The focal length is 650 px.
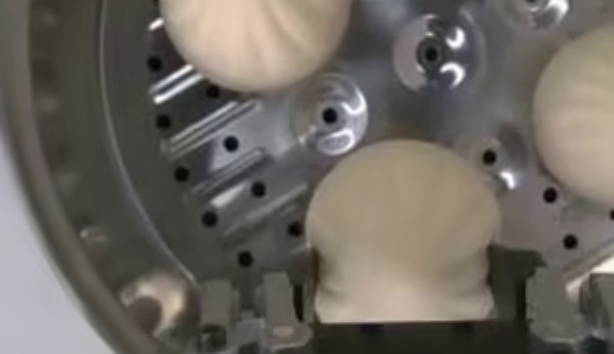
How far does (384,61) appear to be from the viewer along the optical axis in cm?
27.3

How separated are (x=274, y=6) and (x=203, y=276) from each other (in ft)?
0.394

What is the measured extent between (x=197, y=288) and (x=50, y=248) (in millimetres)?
75

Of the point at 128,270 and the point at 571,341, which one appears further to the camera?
the point at 128,270

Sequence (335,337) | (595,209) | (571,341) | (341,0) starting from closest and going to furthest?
(571,341) → (335,337) → (341,0) → (595,209)

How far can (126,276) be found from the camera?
0.249 metres

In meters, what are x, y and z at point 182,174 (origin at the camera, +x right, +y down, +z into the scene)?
(-0.053, -0.002, 0.289)

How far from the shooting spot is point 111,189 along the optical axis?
27.3 cm

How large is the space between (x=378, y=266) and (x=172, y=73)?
0.416ft

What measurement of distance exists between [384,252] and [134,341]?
0.087 metres

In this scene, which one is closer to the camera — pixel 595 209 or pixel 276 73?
pixel 276 73

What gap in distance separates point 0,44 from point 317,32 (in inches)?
4.12

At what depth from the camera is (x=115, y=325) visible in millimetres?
223

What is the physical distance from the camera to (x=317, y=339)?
17.0 centimetres

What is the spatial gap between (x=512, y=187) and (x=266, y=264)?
0.368 feet

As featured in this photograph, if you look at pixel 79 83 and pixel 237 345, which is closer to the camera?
pixel 237 345

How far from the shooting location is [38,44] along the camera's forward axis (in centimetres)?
23.0

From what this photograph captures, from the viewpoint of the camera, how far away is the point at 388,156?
235mm

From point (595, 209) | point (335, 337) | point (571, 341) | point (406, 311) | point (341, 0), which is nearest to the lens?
point (571, 341)

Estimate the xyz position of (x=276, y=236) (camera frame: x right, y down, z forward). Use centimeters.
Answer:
(-1.2, 2.6, 28.8)

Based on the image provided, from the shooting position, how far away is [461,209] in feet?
0.744

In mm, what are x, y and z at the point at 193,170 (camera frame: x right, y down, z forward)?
(-48, -3, 288)

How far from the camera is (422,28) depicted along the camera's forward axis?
0.885 ft
